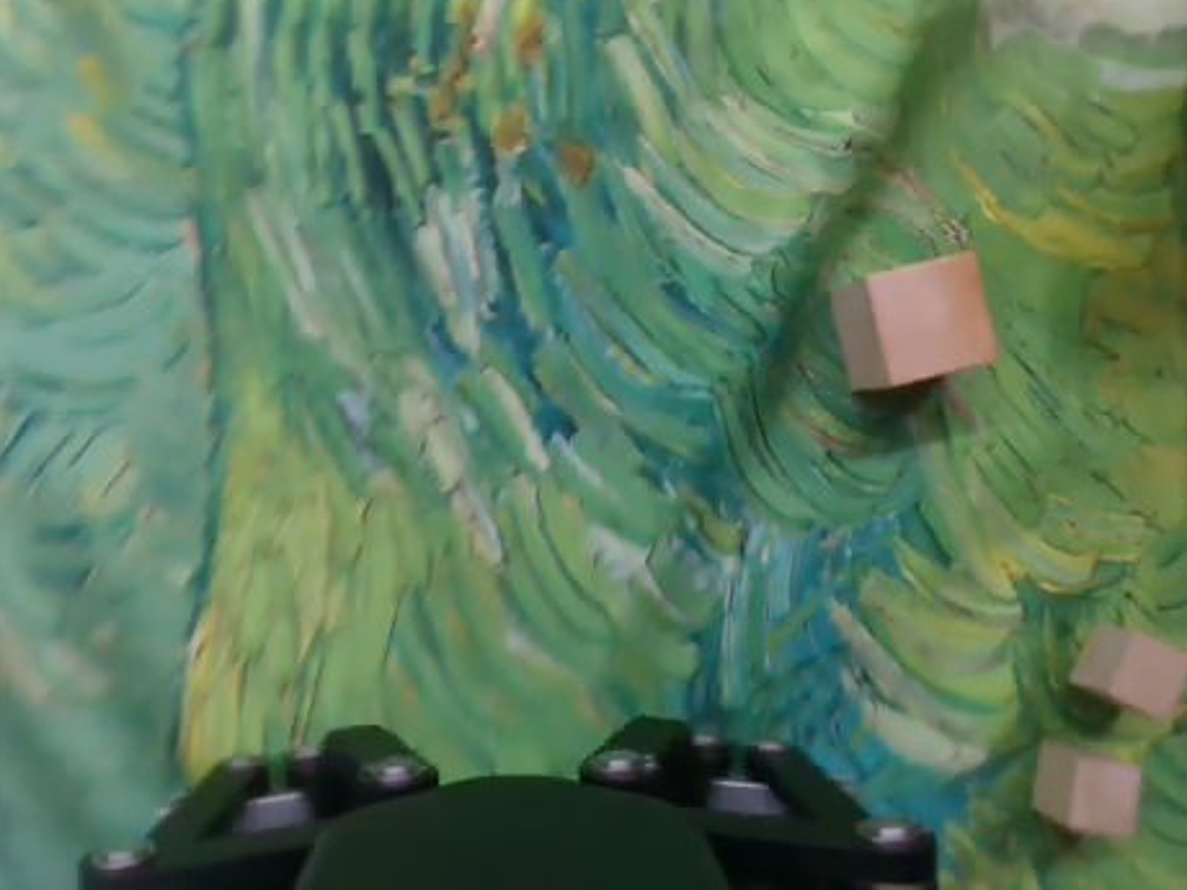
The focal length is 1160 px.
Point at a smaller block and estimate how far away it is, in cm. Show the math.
Location: (1131, 669)
Opposite edges: (1119, 705), (1147, 636)
Apparent span = √((1147 − 1119)² + (705 − 636)²) = 74 px
Real span ≈ 2.1 cm
Distance from the camera = focal length × real span / apparent span = 1160 × 2.1 / 74 = 32.9 cm
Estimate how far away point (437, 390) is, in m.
0.34
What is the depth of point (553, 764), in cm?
33.3
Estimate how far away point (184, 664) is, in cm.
32.3
